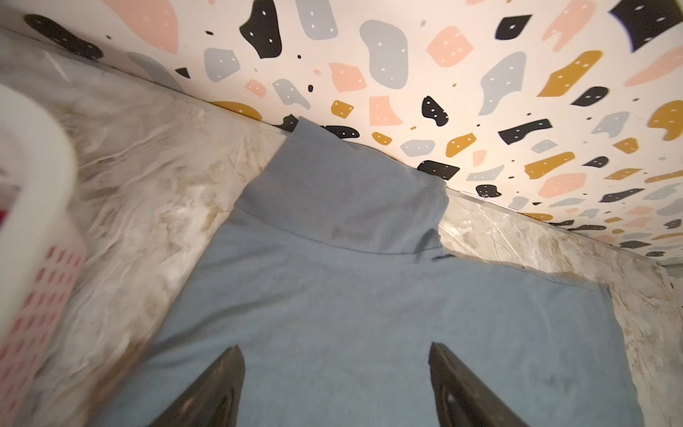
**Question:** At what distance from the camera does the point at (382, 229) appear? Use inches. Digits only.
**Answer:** 10.8

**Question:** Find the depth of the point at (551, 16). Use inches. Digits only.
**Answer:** 6.6

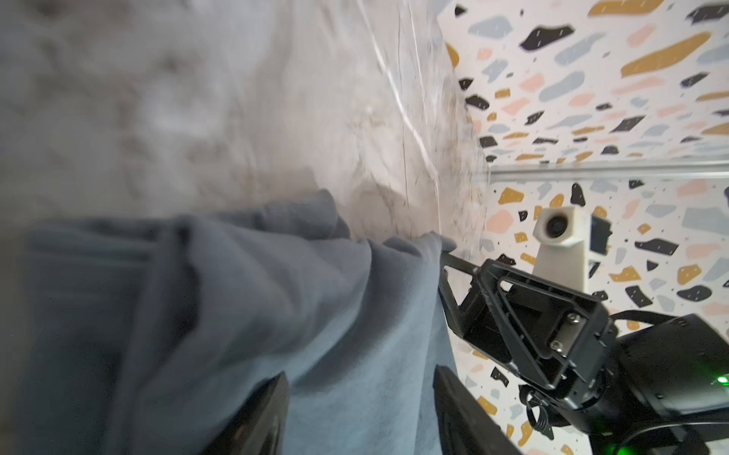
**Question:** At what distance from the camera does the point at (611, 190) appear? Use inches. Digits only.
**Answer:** 21.2

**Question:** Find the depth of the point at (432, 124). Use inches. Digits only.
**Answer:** 8.8

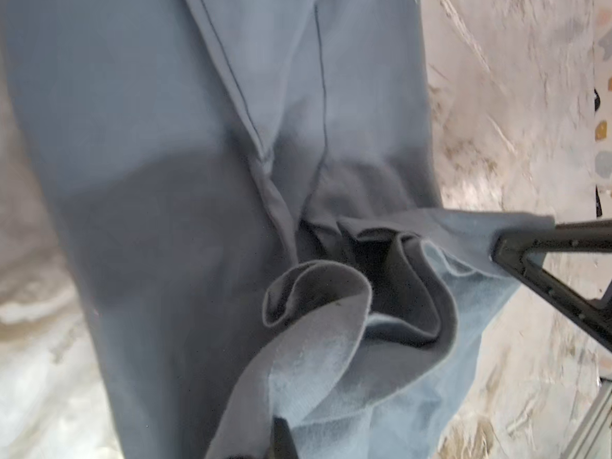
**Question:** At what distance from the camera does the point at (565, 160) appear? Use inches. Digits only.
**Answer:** 18.3

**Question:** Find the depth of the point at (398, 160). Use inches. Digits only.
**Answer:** 9.3

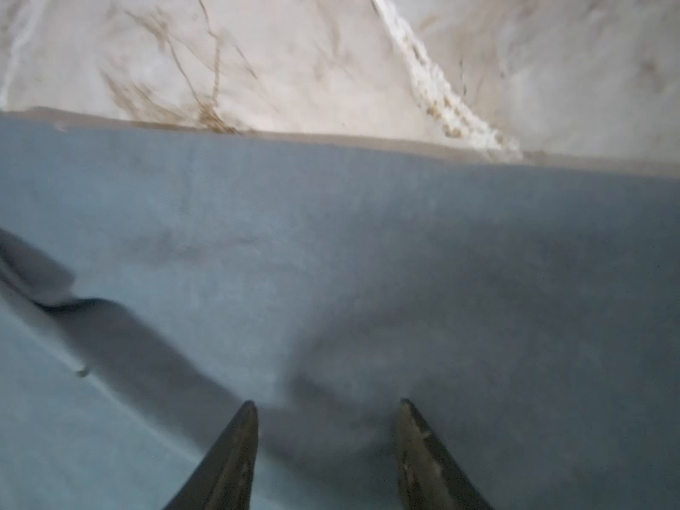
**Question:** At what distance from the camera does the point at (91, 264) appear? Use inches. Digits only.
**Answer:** 5.3

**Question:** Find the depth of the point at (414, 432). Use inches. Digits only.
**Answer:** 3.1

